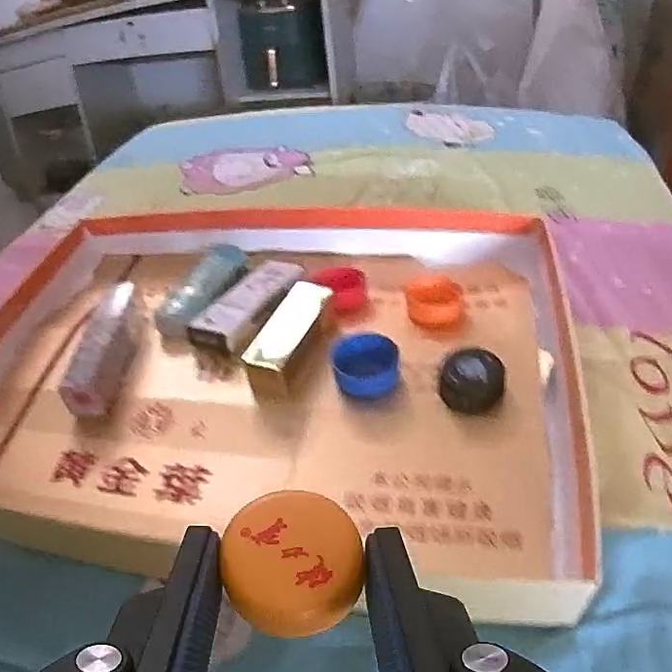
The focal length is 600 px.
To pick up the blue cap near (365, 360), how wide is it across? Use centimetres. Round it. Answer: 3 centimetres.
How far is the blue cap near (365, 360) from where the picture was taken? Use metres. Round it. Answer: 0.27 metres.
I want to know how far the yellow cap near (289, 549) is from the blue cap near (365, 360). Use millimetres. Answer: 160 millimetres.
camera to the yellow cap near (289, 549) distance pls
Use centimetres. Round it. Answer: 12 centimetres.
